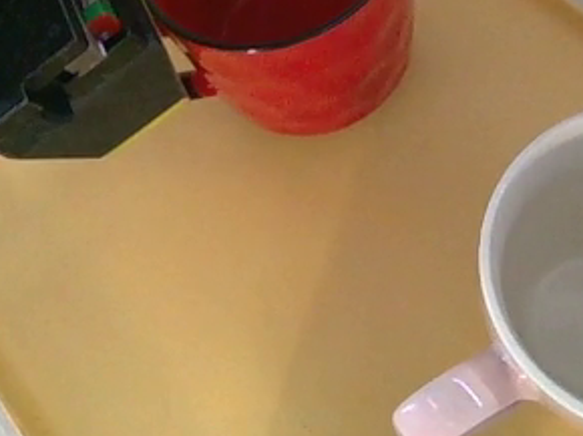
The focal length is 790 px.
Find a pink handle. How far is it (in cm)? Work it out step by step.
Pixel: (469, 394)
Opposite edges: (443, 374), (474, 427)
Span in pixels = sqrt((474 - 443)^2 + (427 - 374)^2) = 61 px
Actual span: about 1.5 cm
Distance from the camera = focal length * actual span / span in pixels = 790 * 1.5 / 61 = 19.4 cm
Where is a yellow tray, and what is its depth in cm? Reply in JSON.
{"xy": [187, 308], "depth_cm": 31.0}
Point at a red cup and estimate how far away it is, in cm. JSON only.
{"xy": [260, 7], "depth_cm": 32.7}
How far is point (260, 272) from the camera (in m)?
0.310
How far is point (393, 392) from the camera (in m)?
0.281
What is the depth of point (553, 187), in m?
0.219
